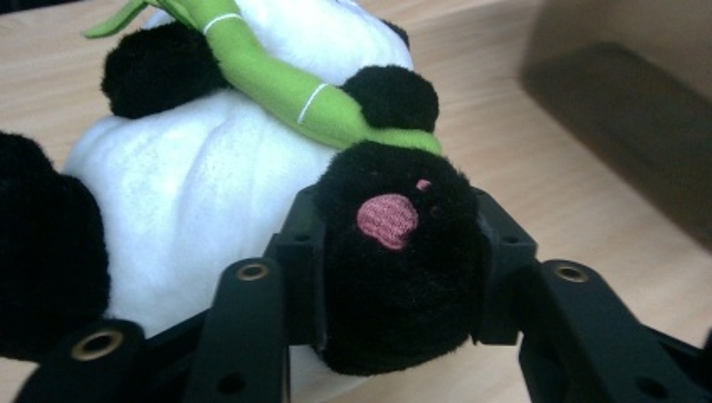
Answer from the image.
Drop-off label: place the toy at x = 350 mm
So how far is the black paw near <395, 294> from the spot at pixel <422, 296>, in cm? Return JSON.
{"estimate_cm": 0.6}
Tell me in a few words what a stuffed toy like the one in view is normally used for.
Playing and cuddling.
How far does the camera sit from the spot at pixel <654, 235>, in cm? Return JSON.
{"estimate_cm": 21.1}
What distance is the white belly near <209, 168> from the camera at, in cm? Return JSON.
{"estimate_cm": 10.8}
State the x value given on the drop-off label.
The drop-off label gives an x value of 350 mm.
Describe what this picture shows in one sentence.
A black robotic gripper is holding a foot of a black and white panda plush with a green bamboo stalk, above a light wooden surface.
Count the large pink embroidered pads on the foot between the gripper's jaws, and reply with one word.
One
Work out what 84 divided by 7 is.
84 divided by 7 is 12.
